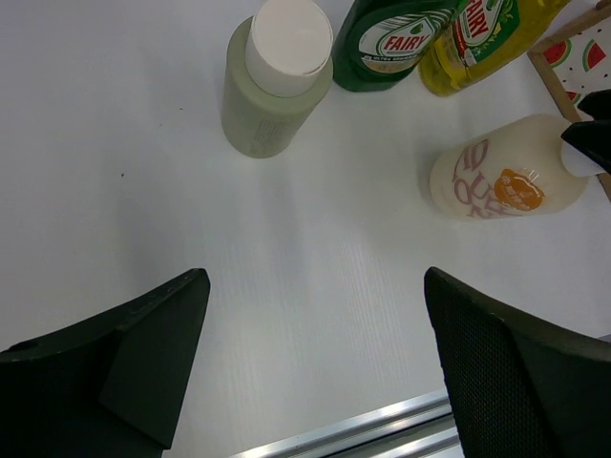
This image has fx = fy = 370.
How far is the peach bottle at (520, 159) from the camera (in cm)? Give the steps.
Physical size ≈ 7.0 cm
Endpoints: (517, 121), (525, 215)
Apparent size = √((525 − 517)² + (215 − 121)²) = 94 px
Depth = focal length × physical size ÷ apparent size = 370 × 7.0 ÷ 94 = 27.6 cm
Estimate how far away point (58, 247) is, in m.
0.304
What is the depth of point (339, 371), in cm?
35.7
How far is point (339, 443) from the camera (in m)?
0.352
